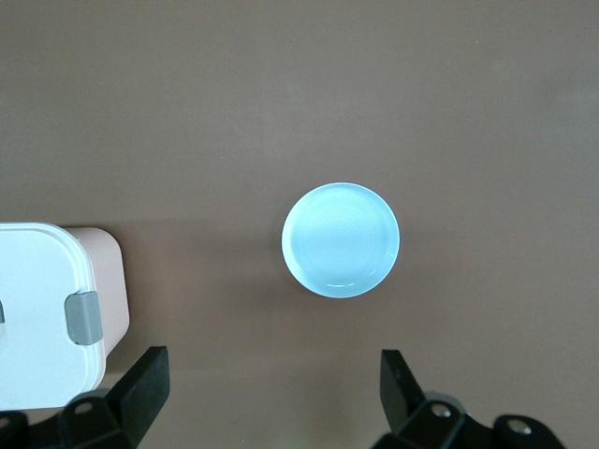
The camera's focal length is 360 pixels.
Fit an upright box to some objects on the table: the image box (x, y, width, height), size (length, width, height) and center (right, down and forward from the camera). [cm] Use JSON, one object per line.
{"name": "light blue plate", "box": [282, 182, 118, 116], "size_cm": [17.9, 17.7, 1.7], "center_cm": [6.4, 2.5, 57.7]}

